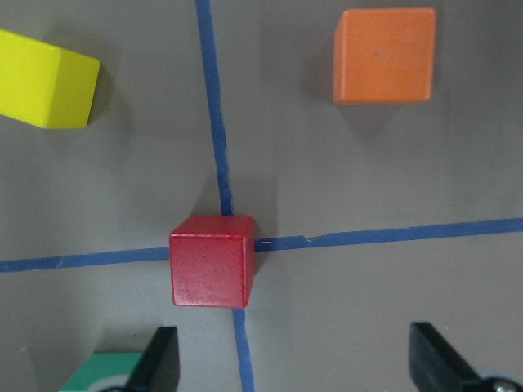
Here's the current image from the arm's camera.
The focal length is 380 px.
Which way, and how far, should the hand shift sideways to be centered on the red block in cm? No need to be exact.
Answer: left: 4 cm
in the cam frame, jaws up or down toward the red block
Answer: up
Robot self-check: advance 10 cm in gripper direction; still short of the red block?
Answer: no
